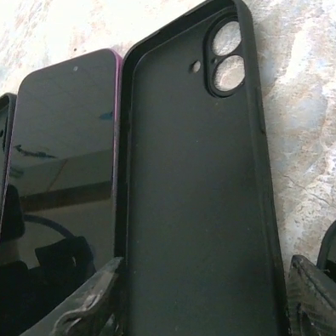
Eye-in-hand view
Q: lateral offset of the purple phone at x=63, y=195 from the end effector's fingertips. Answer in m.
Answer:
left: 0.075 m
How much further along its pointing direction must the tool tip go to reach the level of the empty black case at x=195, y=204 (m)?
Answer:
~0.040 m
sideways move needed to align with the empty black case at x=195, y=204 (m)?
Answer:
left: 0.005 m
